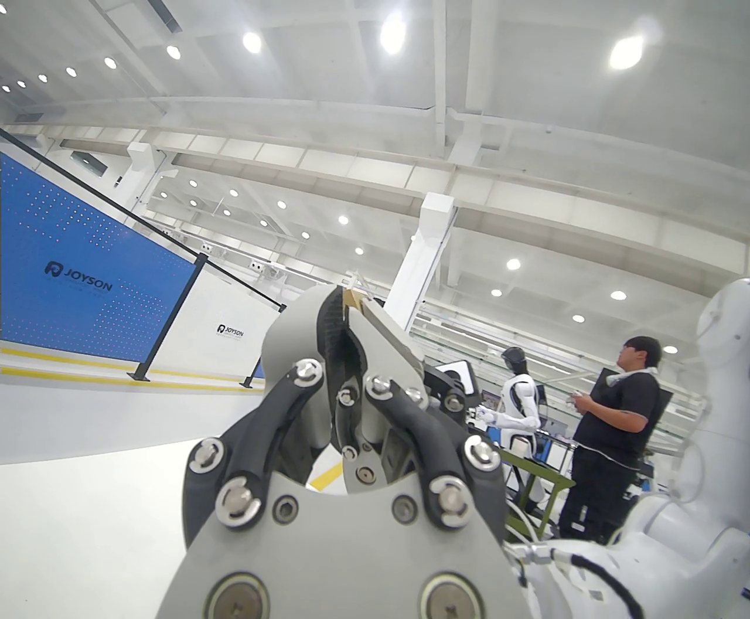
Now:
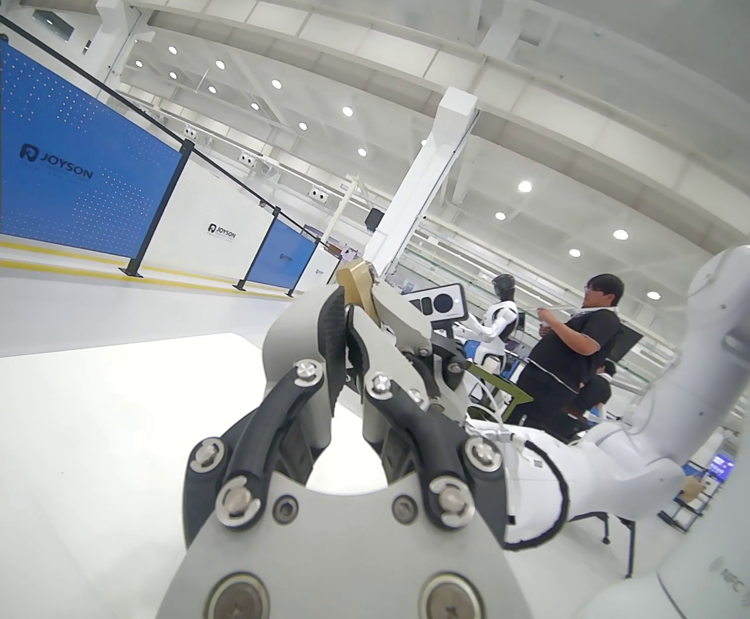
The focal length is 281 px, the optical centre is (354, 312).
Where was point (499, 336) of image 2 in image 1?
[522, 414]
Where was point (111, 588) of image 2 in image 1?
out of view
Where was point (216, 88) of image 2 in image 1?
[230, 211]
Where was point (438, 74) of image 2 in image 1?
[417, 183]
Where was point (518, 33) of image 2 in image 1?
[480, 143]
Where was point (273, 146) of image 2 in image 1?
[280, 253]
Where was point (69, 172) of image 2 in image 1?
[90, 285]
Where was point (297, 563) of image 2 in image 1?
on the gripper
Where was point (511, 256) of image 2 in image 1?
[516, 329]
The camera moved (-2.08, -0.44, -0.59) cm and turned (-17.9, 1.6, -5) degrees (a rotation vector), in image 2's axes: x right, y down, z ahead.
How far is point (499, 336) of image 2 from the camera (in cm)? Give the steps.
Same point in image 1: (522, 414)
Lens distortion: small
Corrected for the turn = (522, 414) rotated by (17.9, -1.6, 5) degrees = (496, 334)
Disparity in x = 496 − 499 = -3 px, too small to triangulate
Depth ≈ 247.0 cm
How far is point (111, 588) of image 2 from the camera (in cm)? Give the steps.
Same point in image 1: out of view, so can't triangulate
Depth ≈ 19.1 cm
